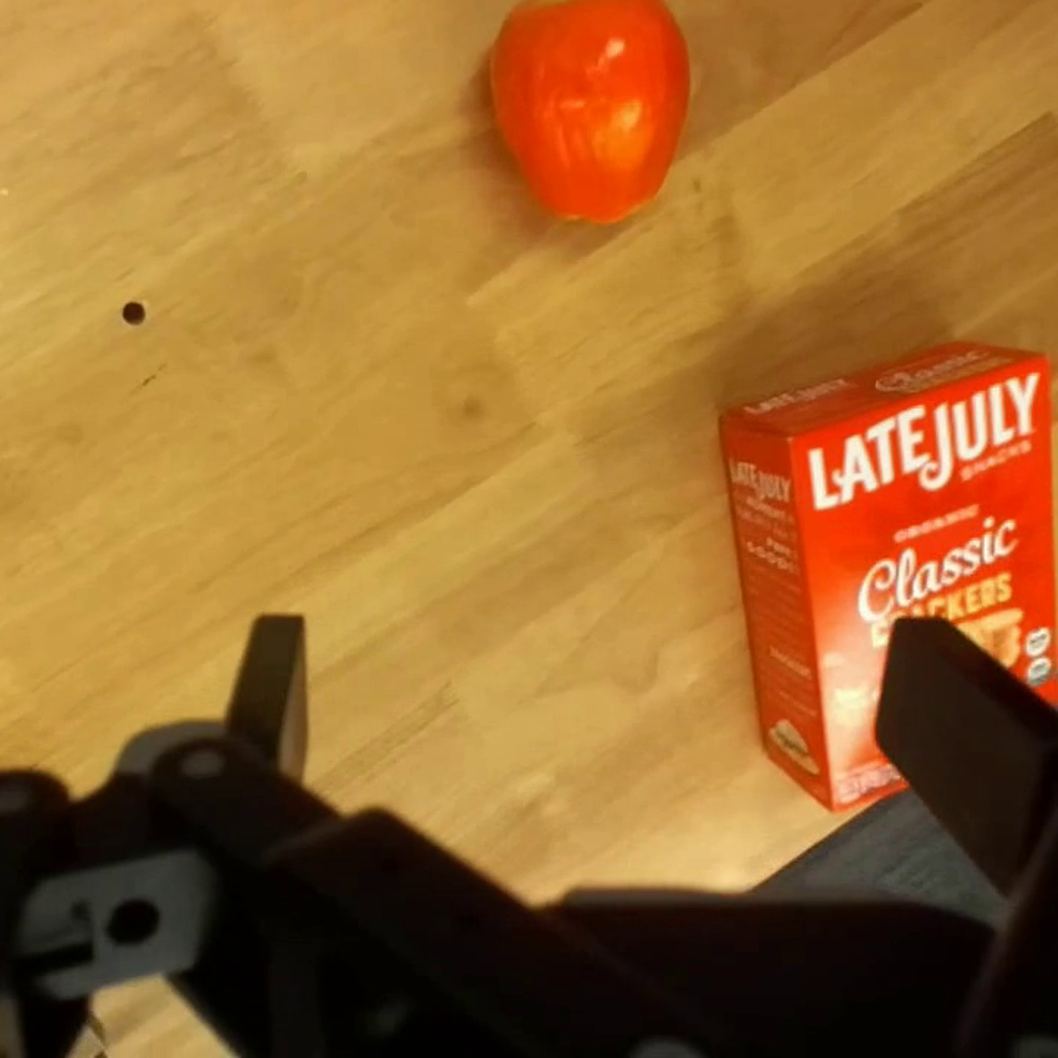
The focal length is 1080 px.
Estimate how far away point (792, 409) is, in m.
0.50
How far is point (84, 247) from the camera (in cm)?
42.1
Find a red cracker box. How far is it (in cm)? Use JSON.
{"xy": [885, 460], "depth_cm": 47.7}
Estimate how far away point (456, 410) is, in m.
0.48
